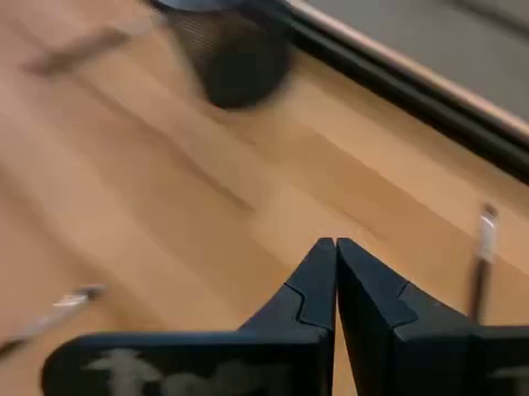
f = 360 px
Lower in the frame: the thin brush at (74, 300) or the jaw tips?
the thin brush at (74, 300)
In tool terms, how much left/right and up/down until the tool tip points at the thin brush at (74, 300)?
left: 16.1 cm, down: 9.0 cm
